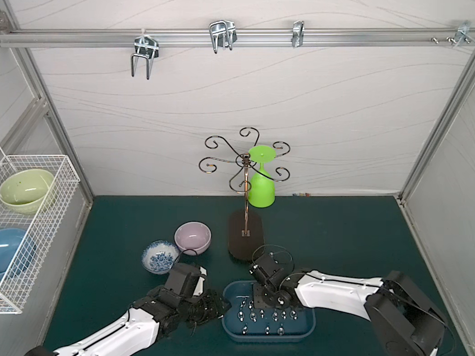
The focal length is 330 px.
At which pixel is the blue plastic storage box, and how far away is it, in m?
(244, 320), 0.912 m
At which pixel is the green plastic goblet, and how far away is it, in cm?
(261, 186), 94.7 cm
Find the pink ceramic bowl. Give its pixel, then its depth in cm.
(191, 238), 107.0 cm
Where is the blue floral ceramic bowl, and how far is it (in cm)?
(161, 257), 105.1 cm
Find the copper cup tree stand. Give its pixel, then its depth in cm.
(247, 226), 107.8 cm
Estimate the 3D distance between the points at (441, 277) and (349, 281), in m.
0.67
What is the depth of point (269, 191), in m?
0.97
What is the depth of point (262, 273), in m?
0.77
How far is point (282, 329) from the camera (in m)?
0.91
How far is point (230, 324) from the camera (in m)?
0.92
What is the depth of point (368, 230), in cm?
114.5
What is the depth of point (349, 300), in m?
0.57
